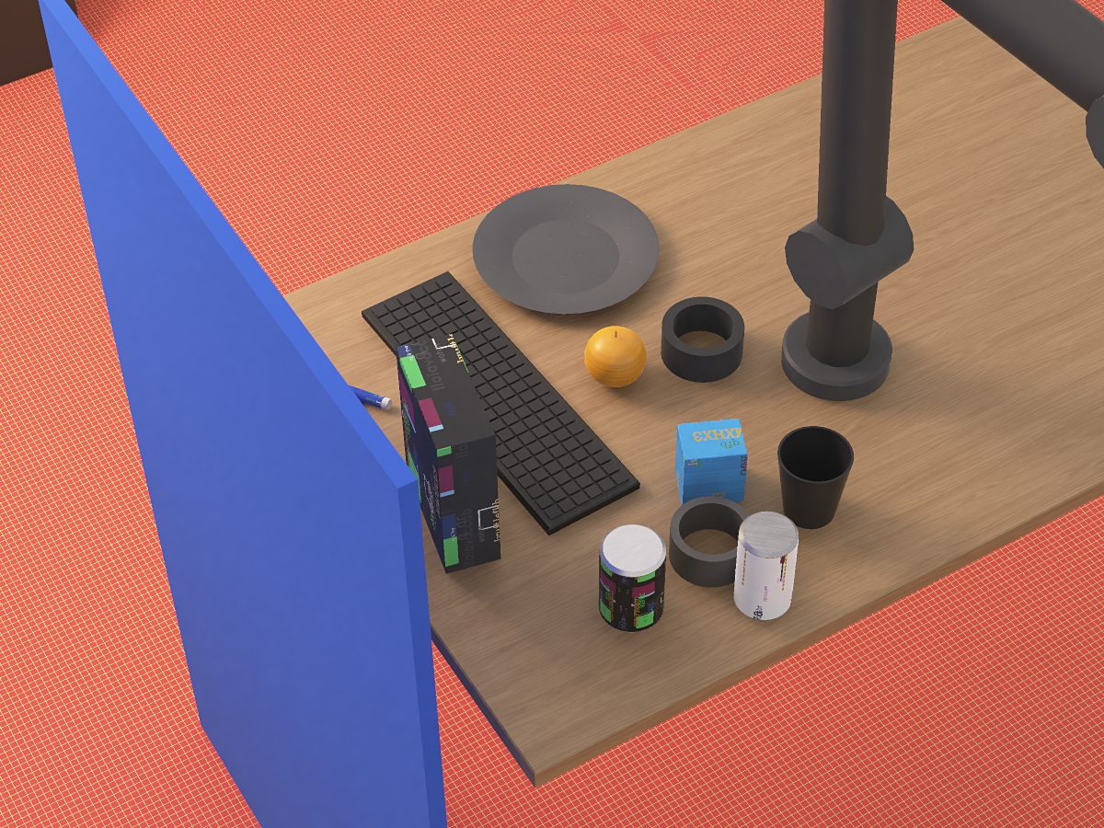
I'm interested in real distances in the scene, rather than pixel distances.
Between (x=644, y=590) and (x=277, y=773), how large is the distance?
776 millimetres

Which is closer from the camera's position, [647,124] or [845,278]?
[845,278]

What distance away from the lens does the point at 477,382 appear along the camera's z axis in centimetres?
276.9

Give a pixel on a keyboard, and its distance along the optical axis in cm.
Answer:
(514, 404), 274.4 cm

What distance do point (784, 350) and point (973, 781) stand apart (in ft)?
3.025

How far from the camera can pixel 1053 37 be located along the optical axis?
2234mm

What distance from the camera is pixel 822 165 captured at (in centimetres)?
255.3

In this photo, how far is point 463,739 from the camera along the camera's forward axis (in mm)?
3419

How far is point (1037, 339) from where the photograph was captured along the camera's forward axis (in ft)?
9.291

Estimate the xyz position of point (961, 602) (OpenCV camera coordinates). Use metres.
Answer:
(0.655, 0.301, 3.584)

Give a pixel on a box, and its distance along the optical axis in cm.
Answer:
(711,460), 259.6 cm

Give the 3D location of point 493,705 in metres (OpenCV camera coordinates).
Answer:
(-0.064, 0.320, 2.468)

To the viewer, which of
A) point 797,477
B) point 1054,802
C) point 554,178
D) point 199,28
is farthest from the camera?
point 199,28

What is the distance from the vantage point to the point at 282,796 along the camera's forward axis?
3051 millimetres

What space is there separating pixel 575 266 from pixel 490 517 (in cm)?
50.1

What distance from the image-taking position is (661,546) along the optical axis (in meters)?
2.474

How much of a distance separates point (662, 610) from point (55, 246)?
1.998m

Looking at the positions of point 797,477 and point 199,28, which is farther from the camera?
point 199,28

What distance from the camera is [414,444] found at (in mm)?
2579
